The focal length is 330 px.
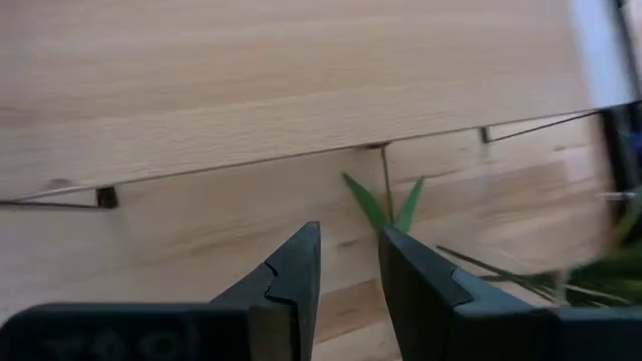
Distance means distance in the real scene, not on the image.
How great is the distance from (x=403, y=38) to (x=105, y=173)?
0.164 meters

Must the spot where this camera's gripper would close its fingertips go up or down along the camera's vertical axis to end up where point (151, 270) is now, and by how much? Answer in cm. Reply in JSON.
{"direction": "down", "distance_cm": 5.2}

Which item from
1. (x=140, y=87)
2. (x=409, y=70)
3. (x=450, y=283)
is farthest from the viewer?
(x=409, y=70)

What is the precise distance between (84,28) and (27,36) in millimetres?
20

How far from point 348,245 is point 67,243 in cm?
23.4

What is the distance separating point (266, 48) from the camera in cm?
15.8

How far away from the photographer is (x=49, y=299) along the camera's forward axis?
242 mm

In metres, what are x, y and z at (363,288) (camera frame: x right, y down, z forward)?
(0.040, 0.104, 0.322)

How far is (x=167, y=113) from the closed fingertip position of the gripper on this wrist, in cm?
9.8

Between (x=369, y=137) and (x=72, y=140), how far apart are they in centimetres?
13.2

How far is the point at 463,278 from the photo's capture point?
0.225 feet

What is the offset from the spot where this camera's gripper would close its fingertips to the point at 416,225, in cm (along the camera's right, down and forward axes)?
(9.0, 2.6, 23.7)

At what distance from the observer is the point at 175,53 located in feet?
0.475

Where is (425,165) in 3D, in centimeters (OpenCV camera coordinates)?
(11.2, -1.9, 35.6)

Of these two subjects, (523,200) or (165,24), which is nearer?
(165,24)

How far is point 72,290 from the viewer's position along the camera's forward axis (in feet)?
0.810

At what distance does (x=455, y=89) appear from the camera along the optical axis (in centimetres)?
19.3

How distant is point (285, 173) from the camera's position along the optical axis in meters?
0.307

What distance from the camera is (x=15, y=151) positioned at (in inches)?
4.81

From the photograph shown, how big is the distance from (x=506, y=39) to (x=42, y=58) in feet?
0.813

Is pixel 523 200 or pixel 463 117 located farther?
pixel 523 200

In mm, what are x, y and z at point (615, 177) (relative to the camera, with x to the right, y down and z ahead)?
(415, -7, 456)

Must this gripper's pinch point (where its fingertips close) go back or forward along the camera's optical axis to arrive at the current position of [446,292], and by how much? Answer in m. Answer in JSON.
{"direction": "back", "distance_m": 0.047}

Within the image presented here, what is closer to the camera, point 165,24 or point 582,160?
point 165,24

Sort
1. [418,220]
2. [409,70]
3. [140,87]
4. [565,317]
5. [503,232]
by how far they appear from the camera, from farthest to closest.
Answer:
[503,232] > [418,220] > [409,70] > [140,87] > [565,317]

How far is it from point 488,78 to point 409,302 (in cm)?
17.5

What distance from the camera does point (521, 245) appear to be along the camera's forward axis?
0.391 m
